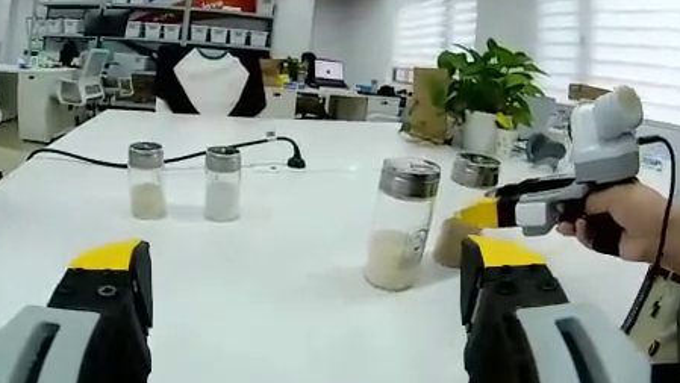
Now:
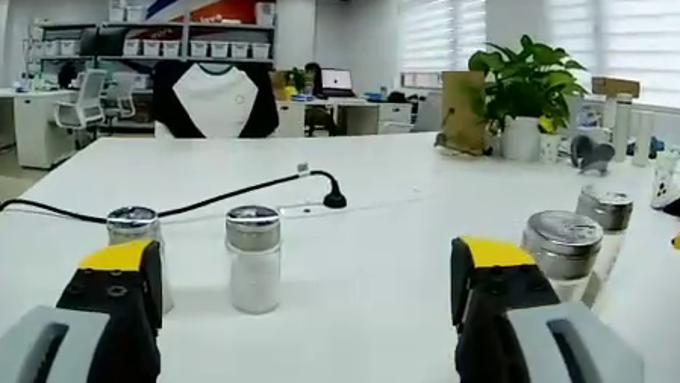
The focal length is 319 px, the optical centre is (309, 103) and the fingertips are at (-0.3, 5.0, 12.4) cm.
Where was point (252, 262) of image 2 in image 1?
[222, 184]
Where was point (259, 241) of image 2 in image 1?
[226, 165]
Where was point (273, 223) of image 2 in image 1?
[237, 154]
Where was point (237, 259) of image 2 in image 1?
[211, 183]
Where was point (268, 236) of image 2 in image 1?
[232, 163]
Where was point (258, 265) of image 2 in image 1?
[226, 186]
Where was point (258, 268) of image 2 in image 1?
[226, 188]
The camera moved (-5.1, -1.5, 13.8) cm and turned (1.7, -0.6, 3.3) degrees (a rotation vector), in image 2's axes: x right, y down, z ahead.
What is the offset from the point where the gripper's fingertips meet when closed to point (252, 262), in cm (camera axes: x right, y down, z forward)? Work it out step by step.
Match in image 1: (222, 184)
Lens distortion: too large to triangulate
Depth: about 22.1 cm
Right of the camera: about -4.4 cm
Down from the camera: about 12.2 cm
From the fingertips = (right, down, depth) - fingertips = (-4.4, 12.2, 22.1) - (-0.3, 5.0, 12.4) = (-4.1, 7.2, 9.7) cm
Between the fingers? no
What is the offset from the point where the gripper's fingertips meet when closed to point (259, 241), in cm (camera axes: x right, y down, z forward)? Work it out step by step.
Match in image 1: (226, 165)
Lens distortion: too large to triangulate
Depth: about 22.2 cm
Right of the camera: about -3.7 cm
Down from the camera: about 10.4 cm
From the fingertips = (right, down, depth) - fingertips = (-3.7, 10.4, 22.2) - (-0.3, 5.0, 12.4) = (-3.4, 5.4, 9.8) cm
Between the fingers? no
